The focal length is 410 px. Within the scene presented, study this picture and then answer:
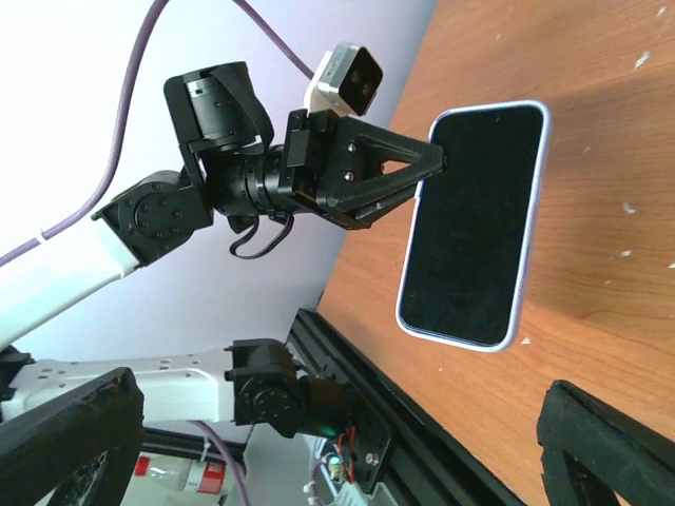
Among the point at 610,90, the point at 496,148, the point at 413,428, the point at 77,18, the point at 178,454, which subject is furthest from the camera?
the point at 178,454

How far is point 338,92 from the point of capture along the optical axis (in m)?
0.305

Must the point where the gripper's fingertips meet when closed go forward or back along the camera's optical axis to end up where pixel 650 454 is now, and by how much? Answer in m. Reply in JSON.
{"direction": "back", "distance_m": 0.033}

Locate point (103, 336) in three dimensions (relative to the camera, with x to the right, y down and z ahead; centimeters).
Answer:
(-38.0, 14.0, 66.7)

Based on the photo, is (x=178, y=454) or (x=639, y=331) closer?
(x=639, y=331)

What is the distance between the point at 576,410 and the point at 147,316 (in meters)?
0.710

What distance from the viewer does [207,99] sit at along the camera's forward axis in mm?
305

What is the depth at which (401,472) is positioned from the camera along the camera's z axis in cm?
37.3

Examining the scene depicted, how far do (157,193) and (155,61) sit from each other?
41.6 cm

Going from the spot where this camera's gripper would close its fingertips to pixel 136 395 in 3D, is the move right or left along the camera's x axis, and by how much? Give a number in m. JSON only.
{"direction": "left", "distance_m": 0.047}

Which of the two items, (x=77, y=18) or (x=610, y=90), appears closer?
(x=610, y=90)

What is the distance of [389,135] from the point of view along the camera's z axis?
0.942ft

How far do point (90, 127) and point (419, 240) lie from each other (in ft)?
1.894

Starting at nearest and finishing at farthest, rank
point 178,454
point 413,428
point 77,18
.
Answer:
1. point 413,428
2. point 77,18
3. point 178,454

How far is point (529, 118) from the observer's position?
0.240 meters

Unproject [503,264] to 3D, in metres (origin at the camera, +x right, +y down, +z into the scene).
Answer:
(0.094, 0.007, 0.232)

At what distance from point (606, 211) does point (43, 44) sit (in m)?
0.723

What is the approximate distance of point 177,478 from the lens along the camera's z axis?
71.8 centimetres

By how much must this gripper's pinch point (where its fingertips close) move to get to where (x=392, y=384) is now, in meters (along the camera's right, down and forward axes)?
(0.058, 0.109, 0.344)

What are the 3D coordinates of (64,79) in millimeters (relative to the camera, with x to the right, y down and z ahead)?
(-396, -250, 594)

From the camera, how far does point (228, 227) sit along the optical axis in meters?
0.706

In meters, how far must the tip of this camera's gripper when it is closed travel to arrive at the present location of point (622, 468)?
0.054

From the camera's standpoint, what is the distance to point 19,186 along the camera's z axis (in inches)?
23.41

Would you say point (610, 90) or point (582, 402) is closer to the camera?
point (582, 402)

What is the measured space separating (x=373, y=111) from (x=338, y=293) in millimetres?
355

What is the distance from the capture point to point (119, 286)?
26.10 inches

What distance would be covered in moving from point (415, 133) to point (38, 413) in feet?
1.925
